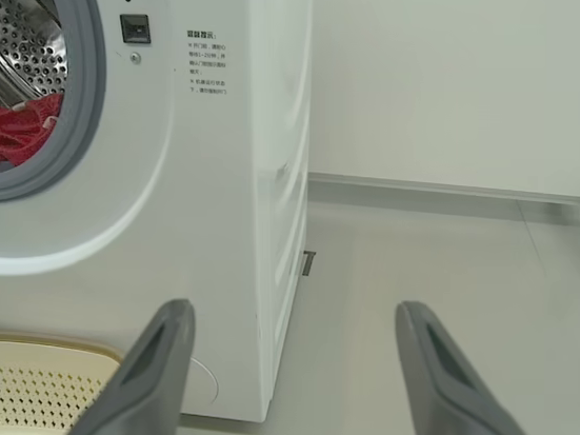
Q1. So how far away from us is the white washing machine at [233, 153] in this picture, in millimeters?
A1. Roughly 436 mm from the viewpoint.

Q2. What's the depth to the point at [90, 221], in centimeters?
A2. It's about 50.2 cm away.

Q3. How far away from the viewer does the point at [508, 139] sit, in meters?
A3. Its depth is about 1.025 m.

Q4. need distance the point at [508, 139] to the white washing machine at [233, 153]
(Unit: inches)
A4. Looks like 29.7 in.

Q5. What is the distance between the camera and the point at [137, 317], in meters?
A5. About 0.531 m.

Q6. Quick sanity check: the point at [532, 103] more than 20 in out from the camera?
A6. yes

